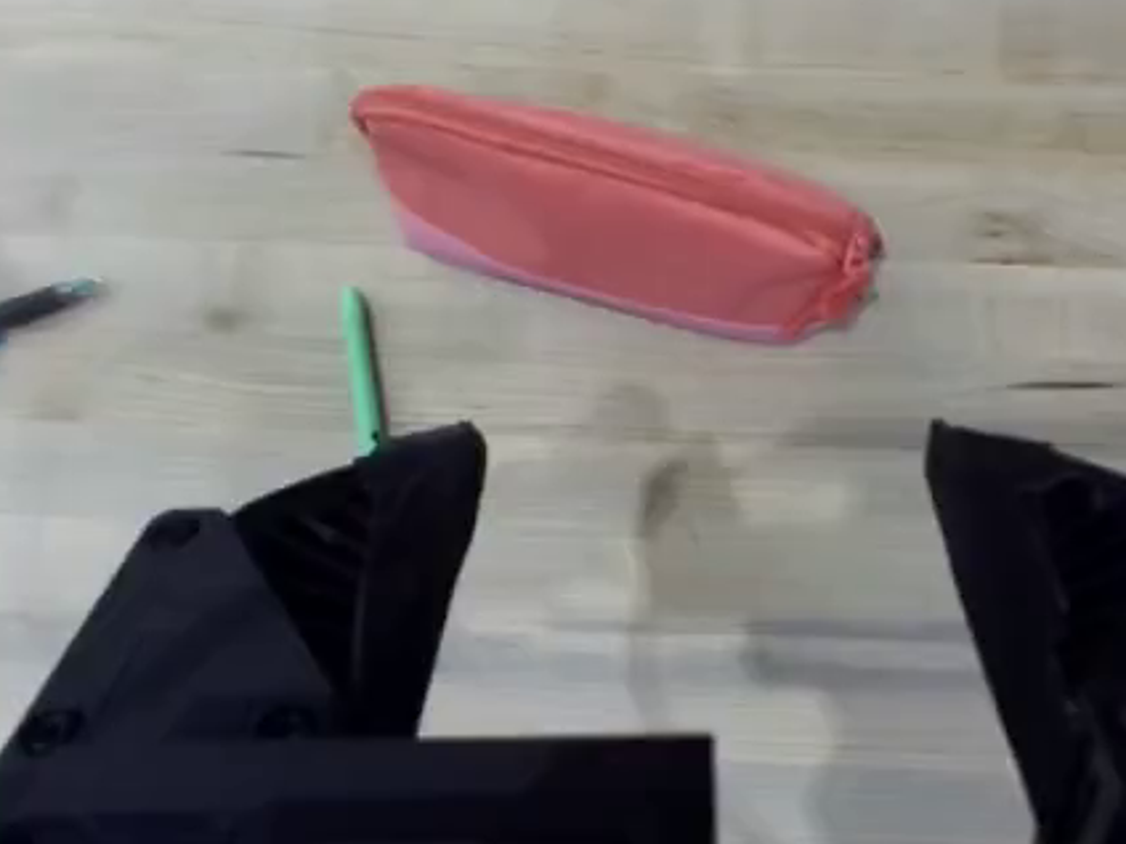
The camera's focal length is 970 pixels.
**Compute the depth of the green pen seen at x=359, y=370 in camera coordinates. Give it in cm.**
The camera is 46.2 cm from the green pen seen at x=359, y=370.

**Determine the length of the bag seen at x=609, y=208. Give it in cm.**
Roughly 21.6 cm.

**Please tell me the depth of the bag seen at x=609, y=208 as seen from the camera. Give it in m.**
About 0.391 m.

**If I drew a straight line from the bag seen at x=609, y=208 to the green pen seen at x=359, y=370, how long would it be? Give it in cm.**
Roughly 15.8 cm in a straight line.

